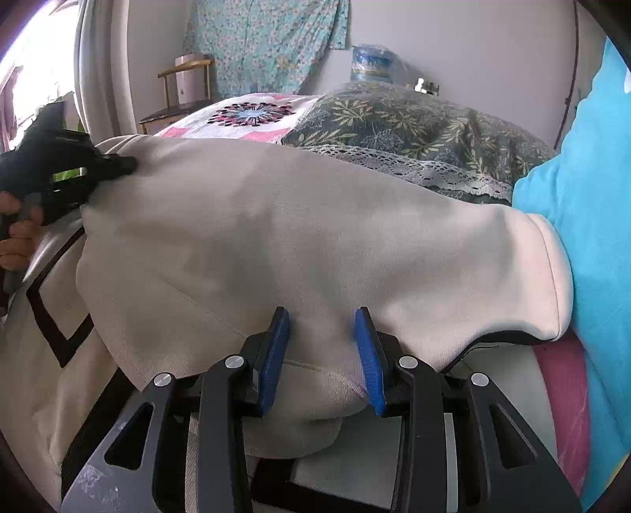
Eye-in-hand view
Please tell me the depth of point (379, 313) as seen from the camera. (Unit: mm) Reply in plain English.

The z-distance from the camera to point (379, 313) is 108 millimeters.

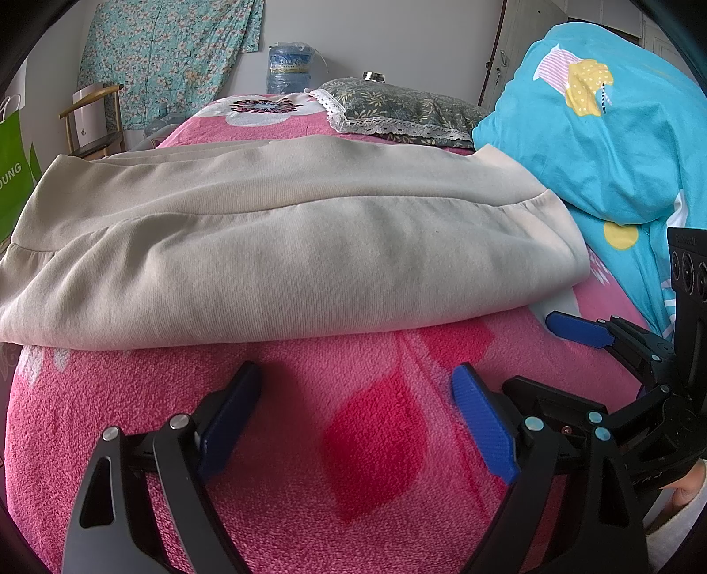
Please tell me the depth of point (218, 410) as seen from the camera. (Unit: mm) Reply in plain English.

The z-distance from the camera to point (218, 410) is 74 millimeters.

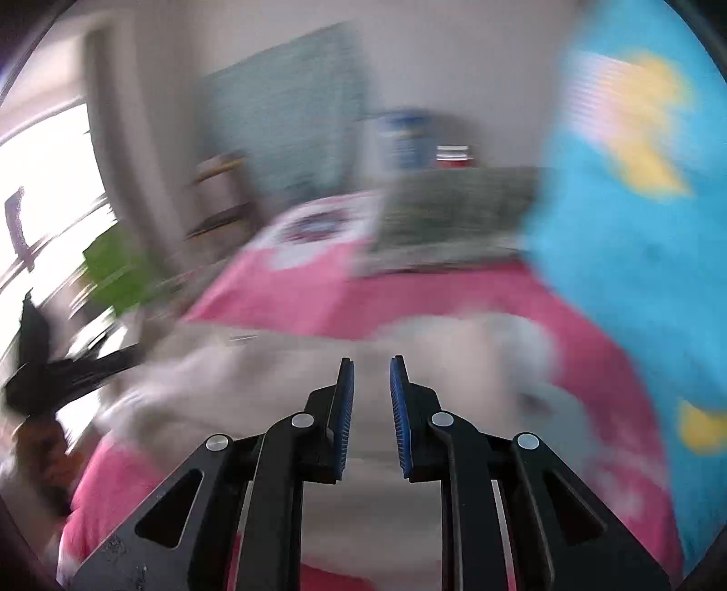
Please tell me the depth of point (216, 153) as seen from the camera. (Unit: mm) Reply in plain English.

The z-distance from the camera to point (216, 153) is 1740 millimeters.

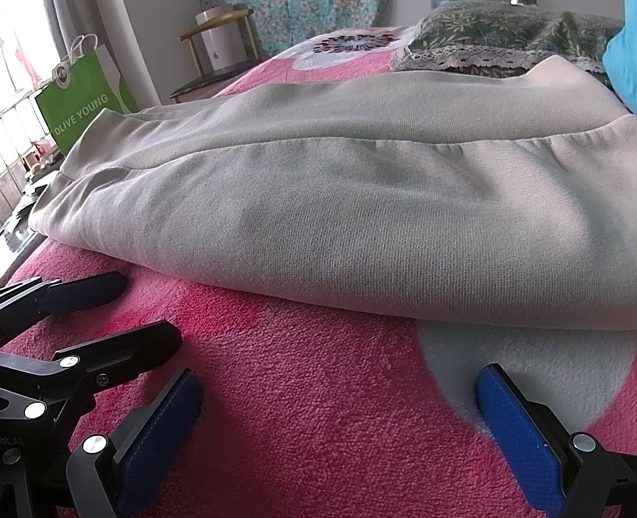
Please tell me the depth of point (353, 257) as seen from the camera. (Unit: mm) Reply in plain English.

The z-distance from the camera to point (353, 257) is 106 millimeters.

